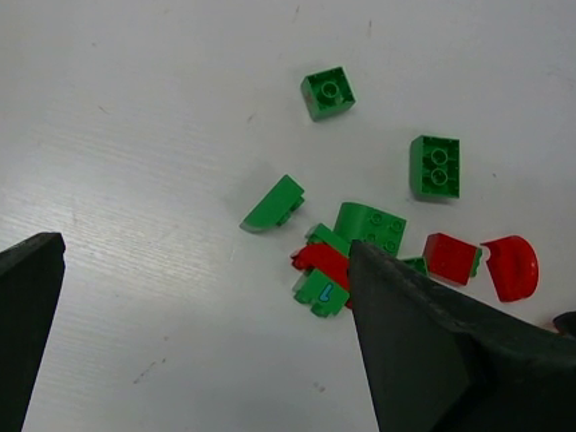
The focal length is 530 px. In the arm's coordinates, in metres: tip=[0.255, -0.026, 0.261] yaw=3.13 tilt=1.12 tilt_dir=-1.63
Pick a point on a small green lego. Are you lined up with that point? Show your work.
Small green lego: pixel (284, 198)
Where the gripper would land if lowered straight down: (181, 292)
Error right in the picture ≈ 0.071 m
Error up in the picture ≈ 0.065 m
Picture right, in the arm's axes = (cos(yaw), sin(yaw)) = (cos(3.13), sin(3.13)) = (-1.000, 0.012)
Picture up, in the arm's axes = (-sin(yaw), cos(yaw)) = (-0.012, -1.000)
Move = error right × picture right + error up × picture up = 0.071 × (-1.000, 0.012) + 0.065 × (-0.012, -1.000) = (-0.072, -0.064) m
Goal = tip + move = (0.255, -0.026) + (-0.072, -0.064) = (0.183, -0.090) m
Distance to move = √((-0.072)² + (-0.064)²) = 0.096 m
Lined up (within 0.02 m)? 0.096 ≥ 0.02, so no
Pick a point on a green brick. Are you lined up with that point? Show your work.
Green brick: pixel (362, 222)
Where the gripper would land if lowered straight down: (181, 292)
Error right in the picture ≈ 0.132 m
Error up in the picture ≈ 0.052 m
Picture right, in the arm's axes = (cos(yaw), sin(yaw)) = (cos(3.13), sin(3.13)) = (-1.000, 0.012)
Picture up, in the arm's axes = (-sin(yaw), cos(yaw)) = (-0.012, -1.000)
Move = error right × picture right + error up × picture up = 0.132 × (-1.000, 0.012) + 0.052 × (-0.012, -1.000) = (-0.133, -0.050) m
Goal = tip + move = (0.255, -0.026) + (-0.133, -0.050) = (0.122, -0.076) m
Distance to move = √((-0.133)² + (-0.050)²) = 0.142 m
Lined up (within 0.02 m)? 0.142 ≥ 0.02, so no
